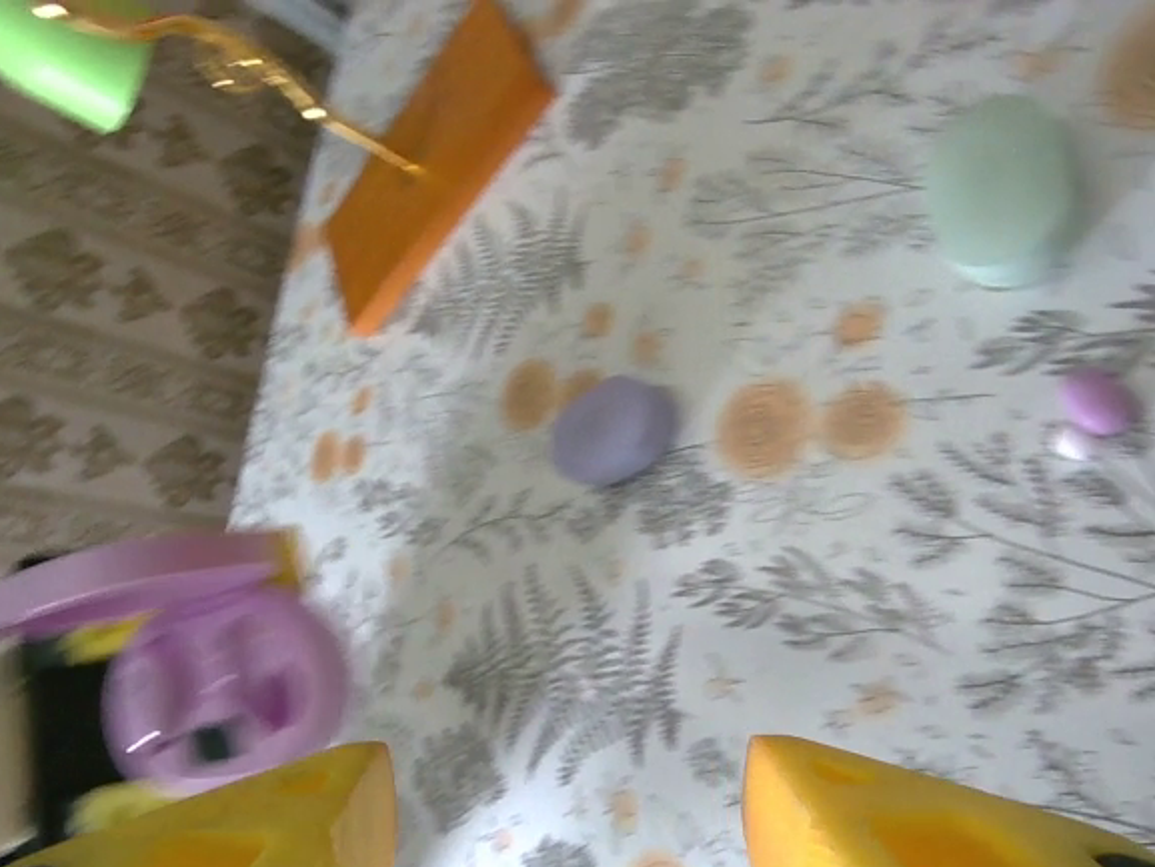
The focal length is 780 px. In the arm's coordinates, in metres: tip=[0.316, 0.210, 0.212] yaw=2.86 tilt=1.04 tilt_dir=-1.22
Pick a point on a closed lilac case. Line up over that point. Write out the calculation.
Closed lilac case: pixel (615, 427)
Going straight down, the gripper lands at: (1044, 750)
Error right in the picture ≈ -0.133 m
Error up in the picture ≈ 0.134 m
Picture right, in the arm's axes = (cos(yaw), sin(yaw)) = (cos(2.86), sin(2.86)) = (-0.961, 0.278)
Picture up, in the arm's axes = (-sin(yaw), cos(yaw)) = (-0.278, -0.961)
Move = error right × picture right + error up × picture up = -0.133 × (-0.961, 0.278) + 0.134 × (-0.278, -0.961) = (0.091, -0.166) m
Target = tip + move = (0.316, 0.210) + (0.091, -0.166) = (0.407, 0.044) m
Distance to move = √(0.091² + (-0.166)²) = 0.189 m
Lined up before the move (within 0.02 m)? 0.189 ≥ 0.02, so no
